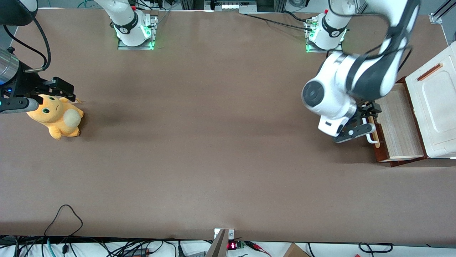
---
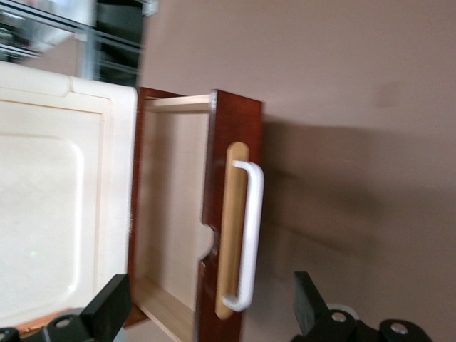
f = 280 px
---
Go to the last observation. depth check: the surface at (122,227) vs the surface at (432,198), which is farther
Farther: the surface at (122,227)
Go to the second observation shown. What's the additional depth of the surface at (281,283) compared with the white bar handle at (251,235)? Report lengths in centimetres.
13.7 cm more distance.
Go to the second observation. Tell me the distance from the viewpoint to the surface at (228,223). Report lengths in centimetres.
Looks like 32.4 cm.
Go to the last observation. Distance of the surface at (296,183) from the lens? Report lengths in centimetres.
Roughly 44.3 cm from the viewpoint.
